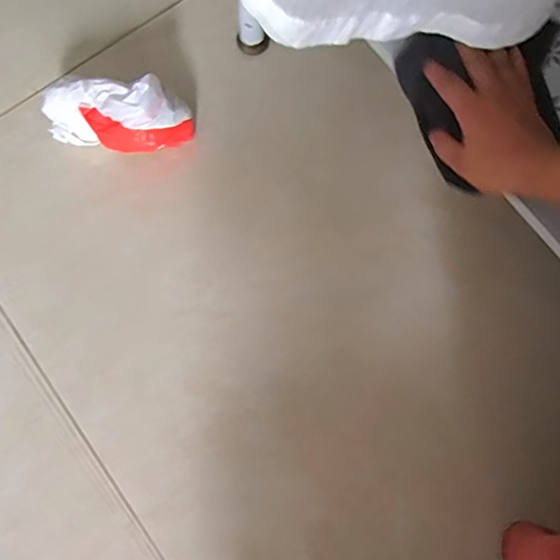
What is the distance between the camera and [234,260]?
0.551 meters

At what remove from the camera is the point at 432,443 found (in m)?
0.512

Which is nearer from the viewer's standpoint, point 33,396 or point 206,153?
point 33,396

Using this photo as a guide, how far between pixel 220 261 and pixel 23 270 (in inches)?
8.29

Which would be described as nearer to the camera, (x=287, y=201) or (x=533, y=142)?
(x=533, y=142)

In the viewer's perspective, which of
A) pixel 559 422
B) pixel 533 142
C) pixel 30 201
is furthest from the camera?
pixel 30 201

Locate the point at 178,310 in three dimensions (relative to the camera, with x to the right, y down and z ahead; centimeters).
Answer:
(-10.7, 3.2, 52.6)

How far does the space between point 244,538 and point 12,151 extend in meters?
0.484

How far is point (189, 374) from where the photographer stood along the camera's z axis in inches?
20.26

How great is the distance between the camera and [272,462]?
1.641 feet

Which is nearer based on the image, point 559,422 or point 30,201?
point 559,422

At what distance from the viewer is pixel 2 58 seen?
0.576m

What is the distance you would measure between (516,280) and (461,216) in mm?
88

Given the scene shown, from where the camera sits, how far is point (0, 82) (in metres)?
0.575

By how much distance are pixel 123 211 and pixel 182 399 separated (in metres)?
0.211

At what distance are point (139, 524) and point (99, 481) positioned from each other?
0.057 metres

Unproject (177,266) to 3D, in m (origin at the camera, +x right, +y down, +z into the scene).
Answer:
(-0.109, -0.015, 0.536)

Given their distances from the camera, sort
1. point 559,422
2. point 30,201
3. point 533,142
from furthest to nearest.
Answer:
point 30,201, point 559,422, point 533,142

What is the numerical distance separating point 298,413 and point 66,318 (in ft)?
0.854

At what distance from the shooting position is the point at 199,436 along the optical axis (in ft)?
1.658

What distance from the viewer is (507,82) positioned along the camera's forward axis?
1.324ft

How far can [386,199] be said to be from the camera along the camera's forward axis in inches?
22.23

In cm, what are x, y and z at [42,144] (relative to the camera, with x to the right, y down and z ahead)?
(-26.9, -15.4, 56.8)
